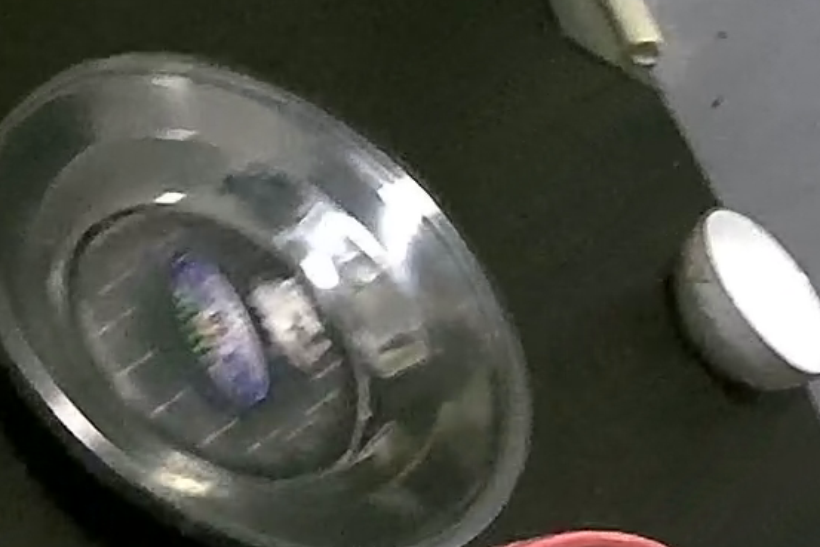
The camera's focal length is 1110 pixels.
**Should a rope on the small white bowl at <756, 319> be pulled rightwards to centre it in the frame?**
No.

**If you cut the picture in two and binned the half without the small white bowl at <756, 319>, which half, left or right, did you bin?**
Left.

